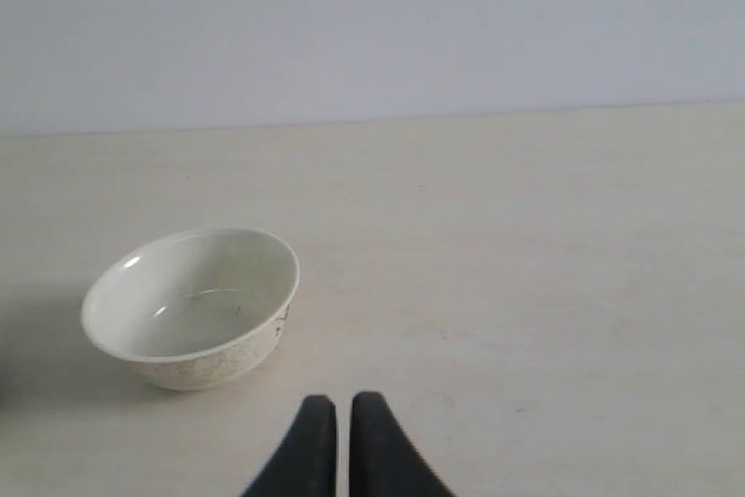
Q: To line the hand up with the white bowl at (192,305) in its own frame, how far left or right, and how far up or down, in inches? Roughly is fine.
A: To line the gripper up with the white bowl at (192,305) in its own frame, it should move 4 inches to the left and 4 inches down.
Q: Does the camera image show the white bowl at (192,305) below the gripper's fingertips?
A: No.
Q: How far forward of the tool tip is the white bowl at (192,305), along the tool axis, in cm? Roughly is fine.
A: In the gripper's forward direction, the gap from the tips to the white bowl at (192,305) measures 28 centimeters.
